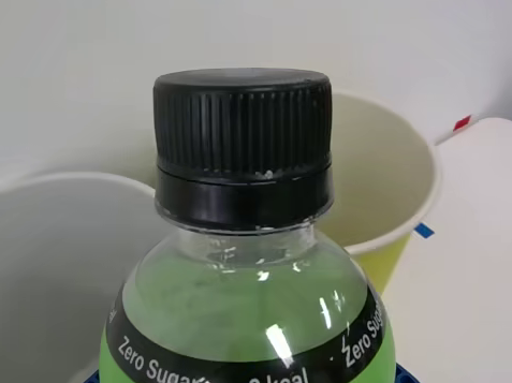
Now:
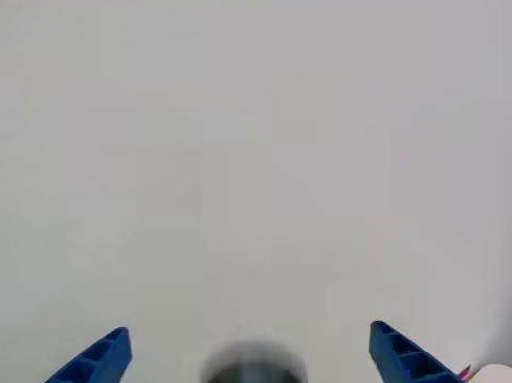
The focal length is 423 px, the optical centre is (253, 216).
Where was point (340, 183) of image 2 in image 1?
out of view
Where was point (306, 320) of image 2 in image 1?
[336, 19]
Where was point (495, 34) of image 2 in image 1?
out of view
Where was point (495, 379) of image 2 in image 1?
[491, 127]
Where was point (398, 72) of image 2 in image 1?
out of view
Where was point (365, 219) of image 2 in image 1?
out of view
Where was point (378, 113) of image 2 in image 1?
out of view
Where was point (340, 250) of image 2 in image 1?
out of view
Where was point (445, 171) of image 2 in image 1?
out of view
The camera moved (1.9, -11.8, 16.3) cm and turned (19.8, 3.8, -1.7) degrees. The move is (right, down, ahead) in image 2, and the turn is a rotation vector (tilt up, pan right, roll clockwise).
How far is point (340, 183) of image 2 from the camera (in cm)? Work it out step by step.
Same point in image 1: out of view, so can't triangulate
Depth ≈ 29.7 cm
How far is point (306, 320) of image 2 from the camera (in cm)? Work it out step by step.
Same point in image 1: (336, 19)
Lens distortion: small
Corrected for the turn = (336, 19) rotated by (-19.8, -3.8, 1.7) degrees = (304, 181)
Disparity in y = 181 − 320 = -139 px
Pixels from centre = 181 − 216 = -35 px
Depth = (focal length × move down − pixels from centre × move ahead) / disparity = (423 × (-11.8) − (-35) × 16.3) / (-139) = (-4991.4 − (-570.5)) / (-139) = -4420.9 / (-139) = 31.8 cm
